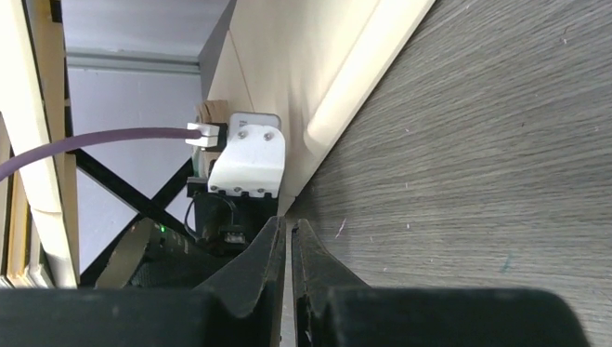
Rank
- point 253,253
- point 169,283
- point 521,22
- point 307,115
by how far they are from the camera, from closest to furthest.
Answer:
point 253,253 → point 521,22 → point 169,283 → point 307,115

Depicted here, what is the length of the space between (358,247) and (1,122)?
37.6cm

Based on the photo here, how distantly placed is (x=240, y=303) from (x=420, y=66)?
0.219m

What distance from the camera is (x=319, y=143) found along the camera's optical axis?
1.046 ft

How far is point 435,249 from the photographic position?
0.248 metres

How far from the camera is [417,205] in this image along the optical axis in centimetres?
26.0

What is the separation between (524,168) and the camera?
0.195m

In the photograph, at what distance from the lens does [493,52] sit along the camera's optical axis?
8.13 inches

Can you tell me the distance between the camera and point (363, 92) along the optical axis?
0.876 ft

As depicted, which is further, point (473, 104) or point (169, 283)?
point (169, 283)

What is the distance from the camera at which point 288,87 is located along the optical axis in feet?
1.172

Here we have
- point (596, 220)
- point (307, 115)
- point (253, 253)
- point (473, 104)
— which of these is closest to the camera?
point (253, 253)

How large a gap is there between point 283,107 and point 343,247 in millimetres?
137

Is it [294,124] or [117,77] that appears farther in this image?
[117,77]

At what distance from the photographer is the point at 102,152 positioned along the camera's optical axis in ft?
2.372

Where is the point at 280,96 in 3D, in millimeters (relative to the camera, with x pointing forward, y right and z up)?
(372, -23, 71)

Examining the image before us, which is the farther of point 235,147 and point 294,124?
point 294,124

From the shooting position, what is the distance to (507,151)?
0.665ft

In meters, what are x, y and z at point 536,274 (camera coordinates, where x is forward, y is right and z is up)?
(0.192, 0.109, -0.048)

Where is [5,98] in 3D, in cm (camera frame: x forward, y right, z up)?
(21.0, -16.2, 4.1)

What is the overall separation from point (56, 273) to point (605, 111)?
441 mm

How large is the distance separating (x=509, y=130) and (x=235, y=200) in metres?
0.222

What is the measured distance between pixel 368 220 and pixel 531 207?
131 millimetres
